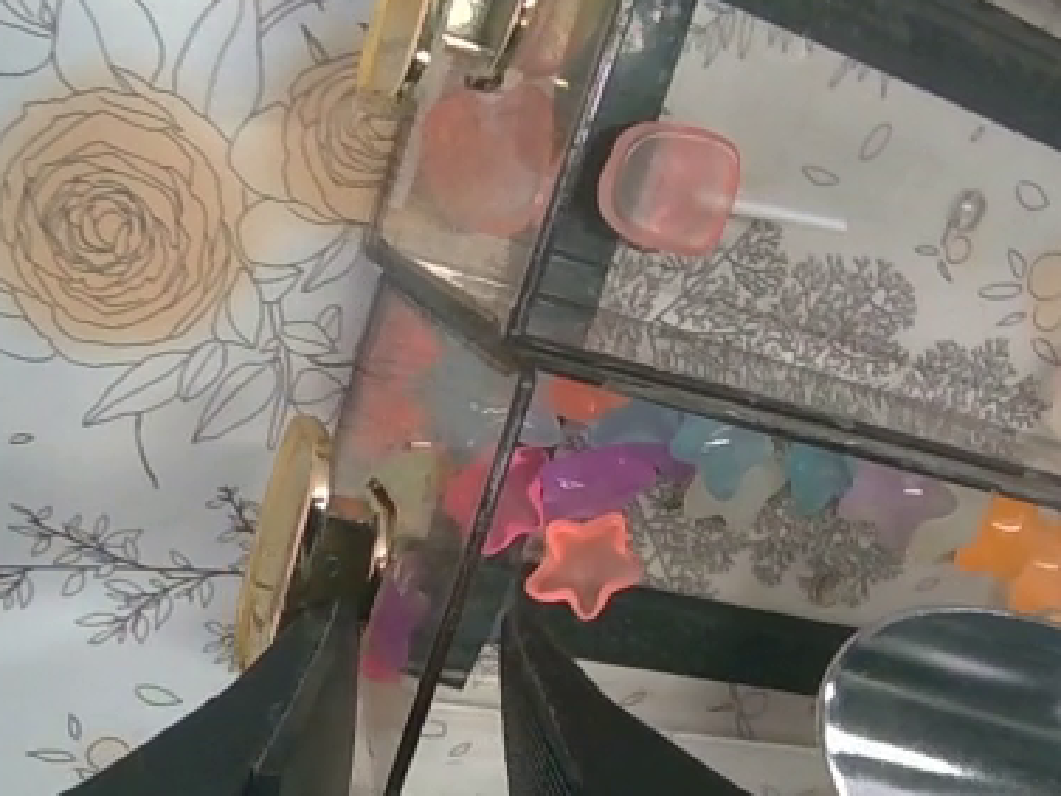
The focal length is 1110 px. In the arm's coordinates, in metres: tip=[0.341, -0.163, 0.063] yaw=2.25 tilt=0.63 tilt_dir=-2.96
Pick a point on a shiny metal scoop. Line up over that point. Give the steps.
Shiny metal scoop: at (963, 713)
Where the gripper would land: (421, 630)
Error right in the picture ≈ 0.101 m
Error up in the picture ≈ -0.033 m
Picture right, in the arm's axes = (cos(yaw), sin(yaw)) = (cos(2.25), sin(2.25)) = (-0.628, 0.778)
Picture up, in the arm's axes = (-sin(yaw), cos(yaw)) = (-0.778, -0.628)
Move = error right × picture right + error up × picture up = 0.101 × (-0.628, 0.778) + (-0.033) × (-0.778, -0.628) = (-0.038, 0.099) m
Goal = tip + move = (0.341, -0.163) + (-0.038, 0.099) = (0.303, -0.064) m
Distance to move = √((-0.038)² + 0.099²) = 0.106 m
Lined up before the move (within 0.02 m)? 0.106 ≥ 0.02, so no
